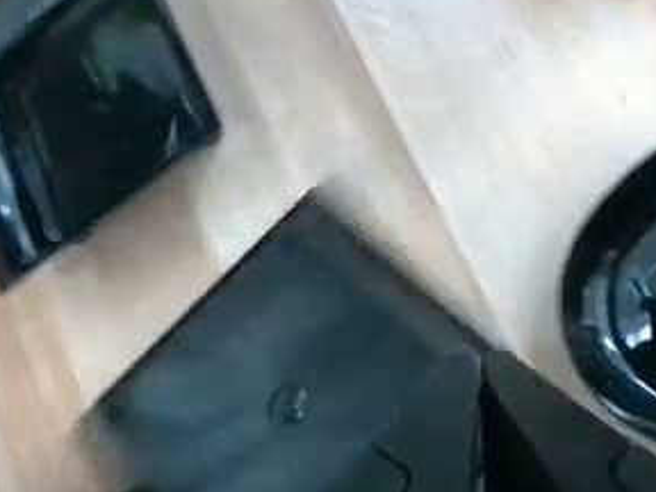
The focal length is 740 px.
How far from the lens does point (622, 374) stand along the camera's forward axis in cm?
10.8

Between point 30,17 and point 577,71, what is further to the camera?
point 30,17

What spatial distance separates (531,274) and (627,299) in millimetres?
18

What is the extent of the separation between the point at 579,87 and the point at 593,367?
0.047 m

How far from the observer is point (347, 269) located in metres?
0.140

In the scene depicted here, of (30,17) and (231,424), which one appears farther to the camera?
(30,17)

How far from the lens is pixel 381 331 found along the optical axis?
136 mm

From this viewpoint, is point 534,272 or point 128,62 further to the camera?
point 128,62

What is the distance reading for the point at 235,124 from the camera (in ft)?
0.510

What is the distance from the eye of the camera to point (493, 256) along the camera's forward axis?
4.96 inches

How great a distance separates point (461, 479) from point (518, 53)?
3.37 inches

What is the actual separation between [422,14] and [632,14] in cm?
3.8

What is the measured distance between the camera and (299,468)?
0.465ft

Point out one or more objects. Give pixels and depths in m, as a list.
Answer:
- shallow square plate [71, 76]: 0.165 m
- blurred square dish [267, 395]: 0.146 m

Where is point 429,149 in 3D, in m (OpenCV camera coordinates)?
(0.019, -0.018, 0.134)

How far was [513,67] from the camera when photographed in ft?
0.420

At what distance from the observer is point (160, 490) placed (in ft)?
0.509

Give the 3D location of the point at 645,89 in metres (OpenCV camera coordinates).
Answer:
(0.052, -0.026, 0.116)
